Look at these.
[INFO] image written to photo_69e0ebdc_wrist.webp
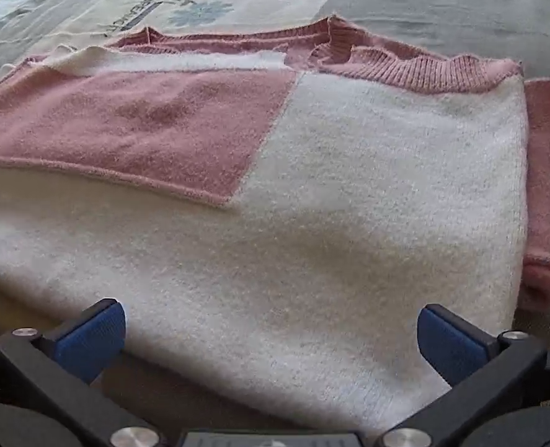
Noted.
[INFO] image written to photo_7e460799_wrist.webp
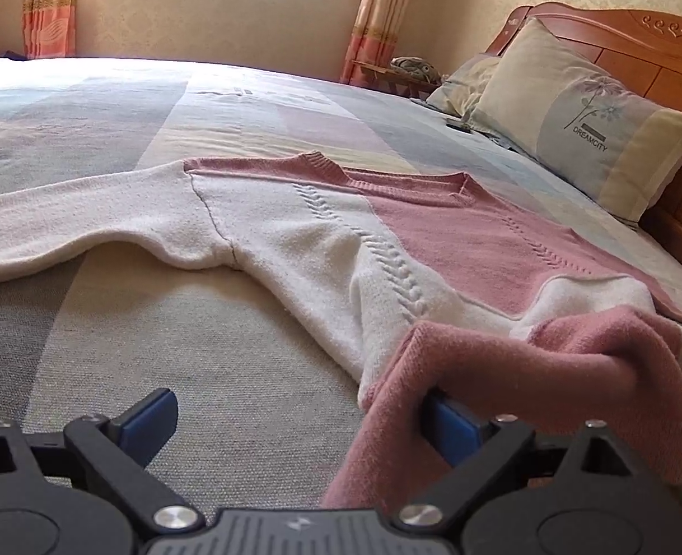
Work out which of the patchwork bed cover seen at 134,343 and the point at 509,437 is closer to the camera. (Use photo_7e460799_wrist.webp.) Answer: point at 509,437
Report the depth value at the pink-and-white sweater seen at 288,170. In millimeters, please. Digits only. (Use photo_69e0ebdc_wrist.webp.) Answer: 236
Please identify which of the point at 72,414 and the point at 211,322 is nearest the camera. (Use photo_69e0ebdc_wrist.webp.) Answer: point at 72,414
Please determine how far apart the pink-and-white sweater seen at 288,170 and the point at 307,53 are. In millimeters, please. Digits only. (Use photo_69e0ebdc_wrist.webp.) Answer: 152
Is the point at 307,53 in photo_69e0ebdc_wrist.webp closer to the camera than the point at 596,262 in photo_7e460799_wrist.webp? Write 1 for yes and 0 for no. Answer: 1
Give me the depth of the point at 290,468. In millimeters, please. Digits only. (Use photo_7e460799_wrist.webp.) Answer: 158
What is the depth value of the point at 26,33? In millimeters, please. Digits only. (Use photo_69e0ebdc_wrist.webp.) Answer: 539
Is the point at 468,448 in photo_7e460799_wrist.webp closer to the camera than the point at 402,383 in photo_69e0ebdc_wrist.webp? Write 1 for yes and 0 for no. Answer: 1
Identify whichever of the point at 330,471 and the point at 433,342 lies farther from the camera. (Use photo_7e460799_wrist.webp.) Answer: point at 330,471
